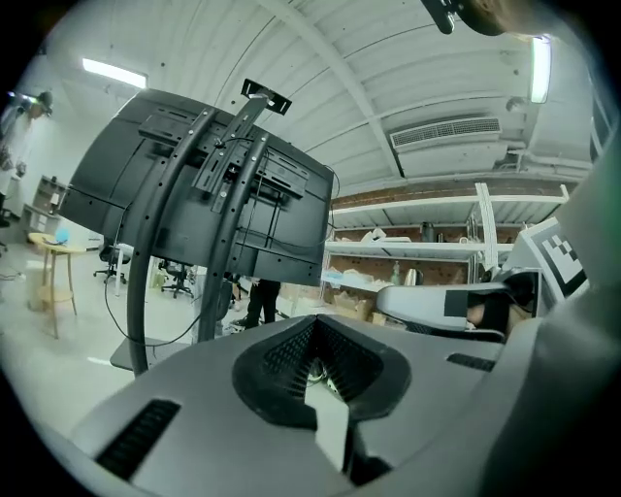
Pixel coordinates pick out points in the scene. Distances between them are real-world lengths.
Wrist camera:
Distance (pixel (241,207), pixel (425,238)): 1428 millimetres
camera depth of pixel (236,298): 2490 millimetres
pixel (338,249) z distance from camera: 1962 millimetres
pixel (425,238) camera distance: 1142 millimetres
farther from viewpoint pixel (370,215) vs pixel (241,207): Pixel (370,215)
